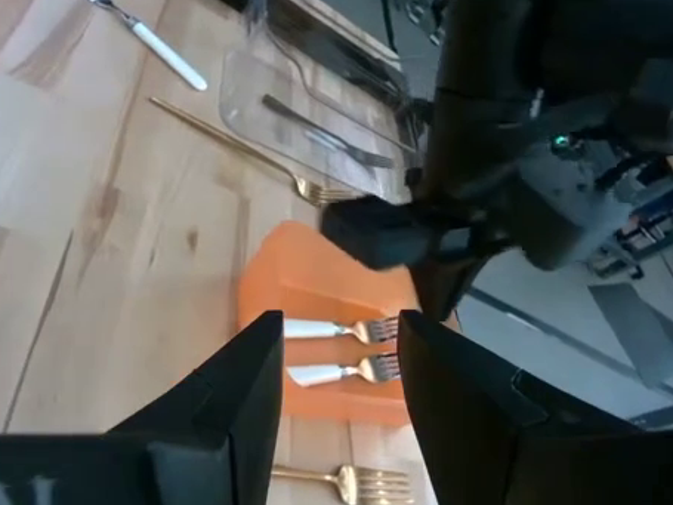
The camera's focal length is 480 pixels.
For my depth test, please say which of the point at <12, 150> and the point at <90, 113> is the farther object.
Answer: the point at <90, 113>
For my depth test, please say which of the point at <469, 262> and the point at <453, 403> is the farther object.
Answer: the point at <469, 262>
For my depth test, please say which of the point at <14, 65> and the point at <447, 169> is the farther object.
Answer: the point at <14, 65>
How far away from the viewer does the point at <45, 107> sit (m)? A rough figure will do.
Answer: 0.35 m
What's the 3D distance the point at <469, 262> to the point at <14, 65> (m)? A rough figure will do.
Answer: 0.36 m
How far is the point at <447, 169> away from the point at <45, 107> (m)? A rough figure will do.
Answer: 0.30 m
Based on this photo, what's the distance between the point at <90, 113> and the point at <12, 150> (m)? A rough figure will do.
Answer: 0.08 m
